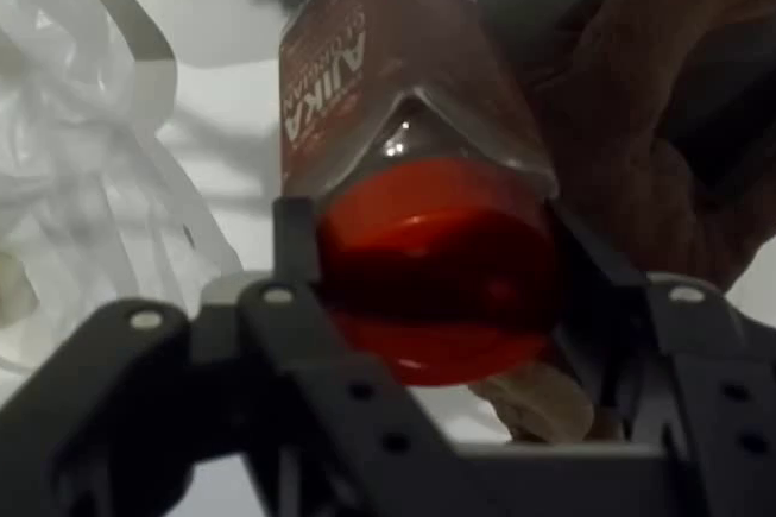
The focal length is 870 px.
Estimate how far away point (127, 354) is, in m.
0.110
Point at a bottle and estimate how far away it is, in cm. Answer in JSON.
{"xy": [414, 153], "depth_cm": 16.1}
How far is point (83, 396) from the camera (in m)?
0.102
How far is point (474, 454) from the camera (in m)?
0.097
